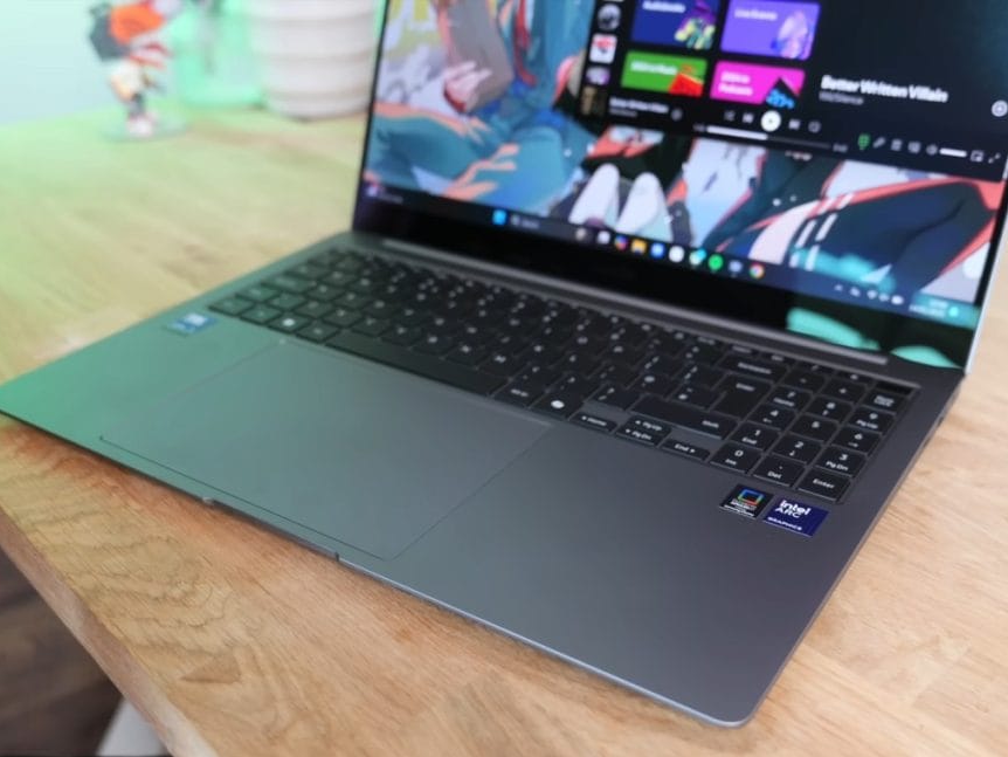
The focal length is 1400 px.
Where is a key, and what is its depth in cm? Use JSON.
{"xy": [416, 363], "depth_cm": 61.0}
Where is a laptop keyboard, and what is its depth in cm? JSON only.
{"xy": [589, 365], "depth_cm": 60.7}
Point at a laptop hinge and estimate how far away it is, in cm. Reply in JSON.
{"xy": [639, 302], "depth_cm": 66.5}
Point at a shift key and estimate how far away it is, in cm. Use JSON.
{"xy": [687, 417], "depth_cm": 56.6}
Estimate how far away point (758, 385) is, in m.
0.587
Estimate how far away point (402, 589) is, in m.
0.492
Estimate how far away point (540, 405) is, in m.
0.578
